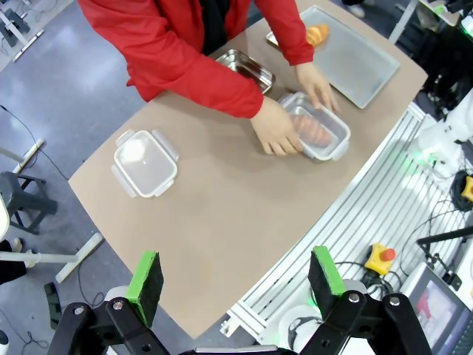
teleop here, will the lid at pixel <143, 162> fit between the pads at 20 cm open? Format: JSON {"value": true}
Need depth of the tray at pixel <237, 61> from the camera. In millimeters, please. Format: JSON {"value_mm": 794}
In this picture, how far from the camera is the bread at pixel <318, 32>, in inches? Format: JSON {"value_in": 31.0}
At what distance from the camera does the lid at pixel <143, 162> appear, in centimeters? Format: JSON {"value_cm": 72.8}
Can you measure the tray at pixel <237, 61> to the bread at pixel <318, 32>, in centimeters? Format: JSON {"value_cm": 30.1}
